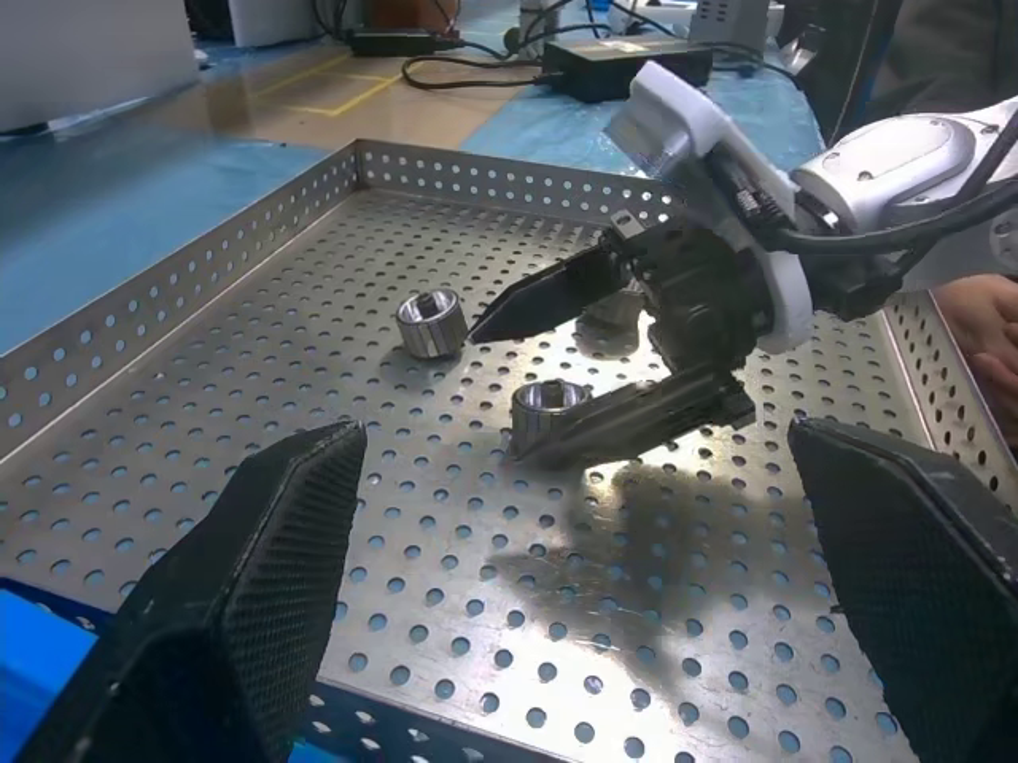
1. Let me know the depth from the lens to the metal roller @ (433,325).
31.5 cm.
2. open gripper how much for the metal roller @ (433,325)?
3.3 cm.
